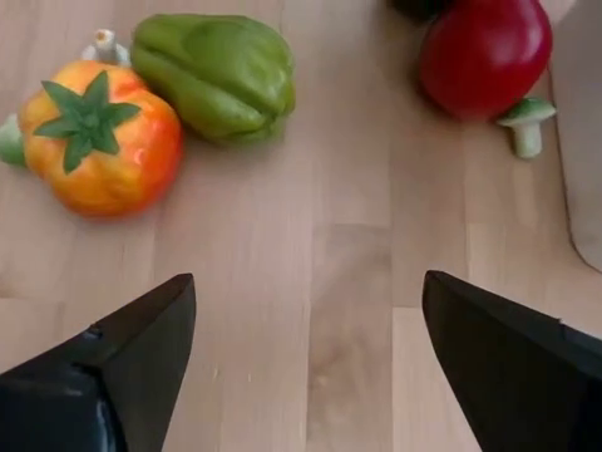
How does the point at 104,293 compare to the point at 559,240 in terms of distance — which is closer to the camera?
the point at 104,293

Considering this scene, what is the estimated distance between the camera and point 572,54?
273 mm

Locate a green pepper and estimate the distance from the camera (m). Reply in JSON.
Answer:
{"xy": [222, 73], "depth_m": 0.206}

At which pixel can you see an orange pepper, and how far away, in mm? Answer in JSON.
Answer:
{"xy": [103, 138], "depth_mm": 182}

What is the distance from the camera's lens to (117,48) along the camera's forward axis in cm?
23.3

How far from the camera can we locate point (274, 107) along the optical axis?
213mm

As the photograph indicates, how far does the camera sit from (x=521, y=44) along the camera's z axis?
230 millimetres

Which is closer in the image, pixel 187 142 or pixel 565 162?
pixel 187 142

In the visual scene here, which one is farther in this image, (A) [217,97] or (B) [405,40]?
(B) [405,40]

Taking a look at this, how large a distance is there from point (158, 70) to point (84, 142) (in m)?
0.063

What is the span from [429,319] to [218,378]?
15.3cm

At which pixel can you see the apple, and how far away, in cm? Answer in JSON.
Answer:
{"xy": [485, 53], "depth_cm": 23.0}

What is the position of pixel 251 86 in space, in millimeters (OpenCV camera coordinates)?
(-26, -71, 208)

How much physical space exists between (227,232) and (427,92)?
162 millimetres

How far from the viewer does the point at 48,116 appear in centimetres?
18.1

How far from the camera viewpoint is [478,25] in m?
0.231

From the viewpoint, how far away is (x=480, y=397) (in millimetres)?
86

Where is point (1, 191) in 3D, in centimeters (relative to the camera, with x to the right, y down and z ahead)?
(-17.9, -2.1, 22.9)

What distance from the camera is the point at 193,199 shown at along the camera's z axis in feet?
0.802

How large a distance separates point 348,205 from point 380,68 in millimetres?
100
